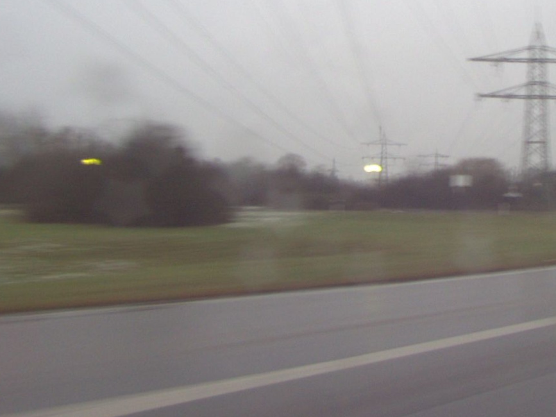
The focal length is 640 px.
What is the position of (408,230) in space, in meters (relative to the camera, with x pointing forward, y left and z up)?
(37.96, -7.95, -1.32)

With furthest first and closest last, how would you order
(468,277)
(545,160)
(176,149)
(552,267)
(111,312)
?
(545,160) → (176,149) → (552,267) → (468,277) → (111,312)

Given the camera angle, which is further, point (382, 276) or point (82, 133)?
point (82, 133)

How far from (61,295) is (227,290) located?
2642mm

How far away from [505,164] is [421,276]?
61.3 metres

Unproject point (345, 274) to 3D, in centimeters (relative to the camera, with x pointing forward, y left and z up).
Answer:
(1281, -139, -129)

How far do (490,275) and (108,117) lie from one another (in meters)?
33.6

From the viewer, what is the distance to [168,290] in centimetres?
1136

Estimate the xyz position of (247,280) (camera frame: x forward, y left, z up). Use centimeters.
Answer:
(1267, 54, -134)

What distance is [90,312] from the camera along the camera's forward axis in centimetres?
970

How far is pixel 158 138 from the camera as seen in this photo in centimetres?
4022

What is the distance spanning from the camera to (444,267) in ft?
45.0

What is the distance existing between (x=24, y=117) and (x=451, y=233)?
4316 centimetres

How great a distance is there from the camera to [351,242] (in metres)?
33.3

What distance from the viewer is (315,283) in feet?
38.9

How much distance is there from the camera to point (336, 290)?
1089cm

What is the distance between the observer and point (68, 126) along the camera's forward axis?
44237 mm

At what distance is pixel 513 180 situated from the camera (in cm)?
6269

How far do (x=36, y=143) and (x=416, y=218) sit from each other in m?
32.6

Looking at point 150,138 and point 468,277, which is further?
point 150,138

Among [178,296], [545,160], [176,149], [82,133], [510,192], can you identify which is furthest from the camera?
[545,160]

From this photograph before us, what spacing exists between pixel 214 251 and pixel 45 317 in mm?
23268

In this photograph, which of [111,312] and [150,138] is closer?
[111,312]
